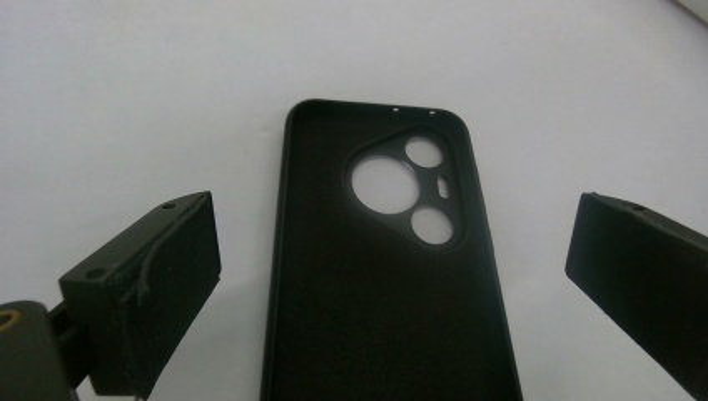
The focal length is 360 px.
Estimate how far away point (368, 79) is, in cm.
18.5
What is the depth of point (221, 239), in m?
0.132
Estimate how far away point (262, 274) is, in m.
0.128
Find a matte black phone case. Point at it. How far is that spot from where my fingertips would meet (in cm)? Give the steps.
Where the fingertips would meet: at (386, 207), depth ≈ 11.2 cm
Matte black phone case: at (389, 329), depth ≈ 12.3 cm
Ahead = object depth - fingertip depth = 12.3 - 11.2 = 1.1 cm
Right of the fingertips ≈ 0.2 cm
Down from the fingertips ≈ 4.2 cm
Straight-line distance = √(ahead² + right² + down²) = √(1.1² + 0.2² + 4.2²) = 4.3 cm
